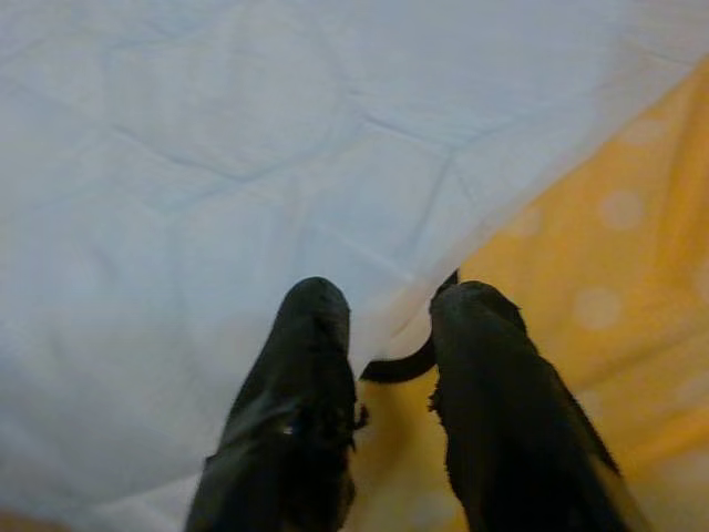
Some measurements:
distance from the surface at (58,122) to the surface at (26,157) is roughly 0.020 metres
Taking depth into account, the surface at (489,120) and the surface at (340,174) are 0.054 metres apart.
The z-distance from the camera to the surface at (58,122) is 0.191 metres.
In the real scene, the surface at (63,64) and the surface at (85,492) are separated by 0.189 metres, point to point.
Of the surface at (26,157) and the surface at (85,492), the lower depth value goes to the surface at (85,492).
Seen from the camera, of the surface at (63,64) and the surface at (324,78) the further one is the surface at (63,64).
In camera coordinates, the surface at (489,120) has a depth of 0.155 metres.
